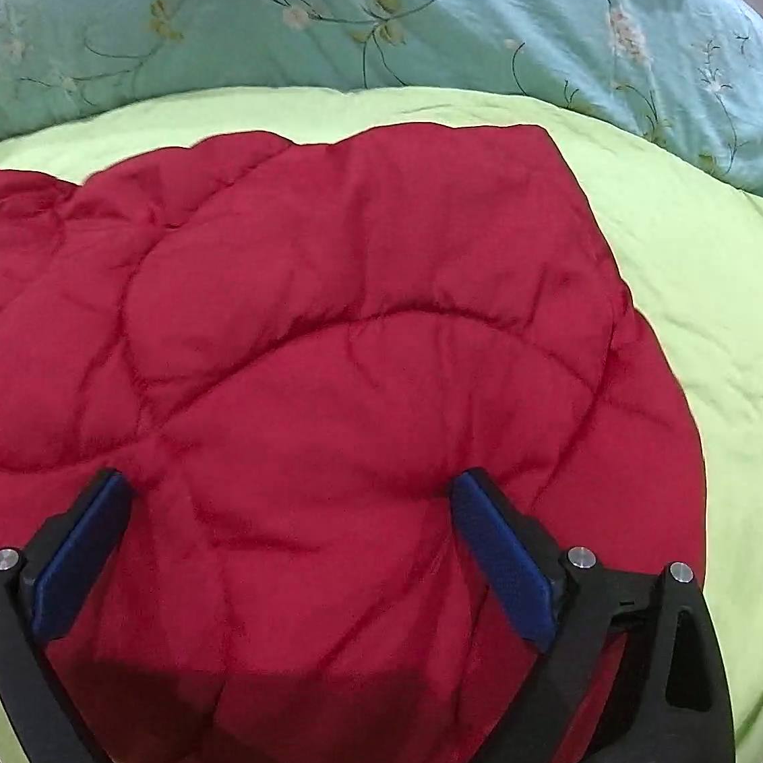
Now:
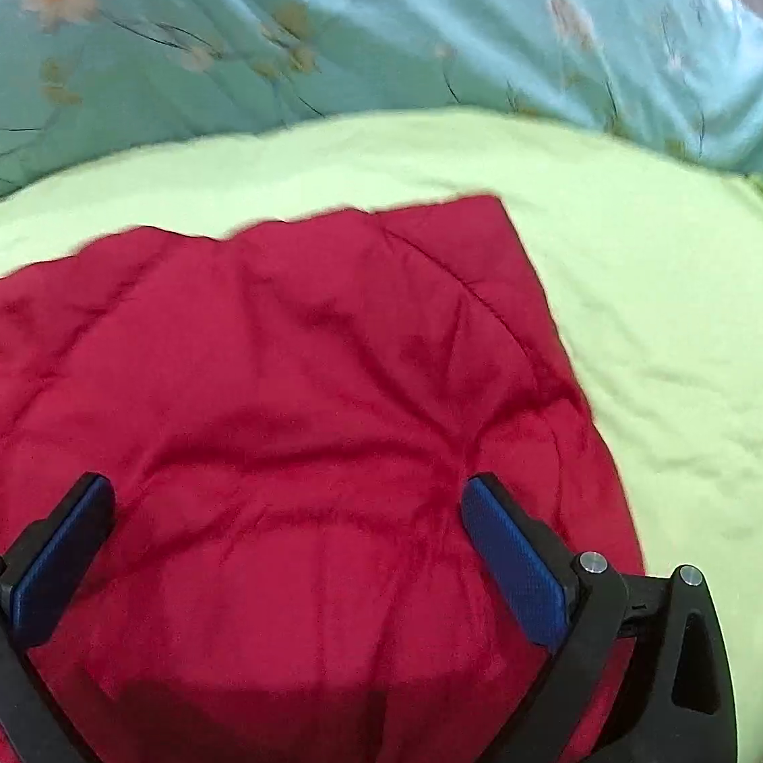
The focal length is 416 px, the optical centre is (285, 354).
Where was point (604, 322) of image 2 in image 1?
[629, 273]
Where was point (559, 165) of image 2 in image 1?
[602, 154]
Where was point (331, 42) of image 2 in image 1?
[418, 22]
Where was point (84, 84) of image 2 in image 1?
[188, 23]
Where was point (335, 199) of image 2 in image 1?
hidden
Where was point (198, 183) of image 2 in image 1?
[290, 122]
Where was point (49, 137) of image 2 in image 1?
[145, 66]
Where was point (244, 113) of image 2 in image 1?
[333, 71]
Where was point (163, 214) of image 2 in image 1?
hidden
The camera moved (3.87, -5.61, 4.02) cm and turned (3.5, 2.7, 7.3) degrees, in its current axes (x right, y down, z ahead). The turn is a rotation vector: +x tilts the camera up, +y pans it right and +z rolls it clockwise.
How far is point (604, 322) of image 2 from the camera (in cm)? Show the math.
In image 1: (629, 273)
Lens distortion: too large to triangulate
Estimated depth: about 19.5 cm
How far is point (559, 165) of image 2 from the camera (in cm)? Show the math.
In image 1: (602, 154)
Lens distortion: too large to triangulate
Estimated depth: about 29.0 cm
